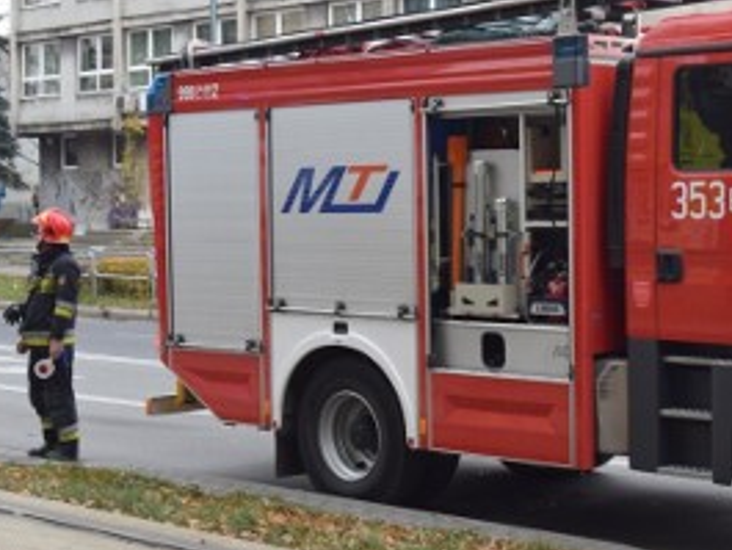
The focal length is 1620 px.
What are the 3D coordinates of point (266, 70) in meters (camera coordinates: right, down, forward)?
(-0.65, -1.34, 10.73)

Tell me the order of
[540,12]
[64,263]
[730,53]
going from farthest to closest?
[64,263] > [540,12] > [730,53]

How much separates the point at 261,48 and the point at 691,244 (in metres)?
4.10

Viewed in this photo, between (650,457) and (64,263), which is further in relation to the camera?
(64,263)

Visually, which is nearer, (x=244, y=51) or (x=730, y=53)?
(x=730, y=53)

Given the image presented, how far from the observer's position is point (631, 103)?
865 cm

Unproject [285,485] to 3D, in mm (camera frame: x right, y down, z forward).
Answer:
(-545, 1447, 11292)

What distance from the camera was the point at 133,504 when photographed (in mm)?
9806

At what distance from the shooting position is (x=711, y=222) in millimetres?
8277

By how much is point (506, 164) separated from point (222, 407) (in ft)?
9.68

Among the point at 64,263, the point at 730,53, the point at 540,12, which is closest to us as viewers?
the point at 730,53

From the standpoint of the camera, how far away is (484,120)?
31.1 feet

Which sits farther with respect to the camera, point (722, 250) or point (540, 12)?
point (540, 12)

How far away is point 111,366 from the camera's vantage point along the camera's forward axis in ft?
67.7

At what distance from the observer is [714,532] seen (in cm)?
958

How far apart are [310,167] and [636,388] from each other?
281 centimetres

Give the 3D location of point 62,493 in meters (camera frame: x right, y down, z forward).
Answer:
(-1.87, 1.35, 10.32)

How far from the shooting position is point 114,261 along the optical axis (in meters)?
33.0

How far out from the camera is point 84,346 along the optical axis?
2357 cm

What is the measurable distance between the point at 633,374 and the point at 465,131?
1.87 m

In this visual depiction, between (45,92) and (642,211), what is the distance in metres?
54.5

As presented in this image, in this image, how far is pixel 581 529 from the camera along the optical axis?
9.78 metres

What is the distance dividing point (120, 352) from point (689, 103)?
15320mm
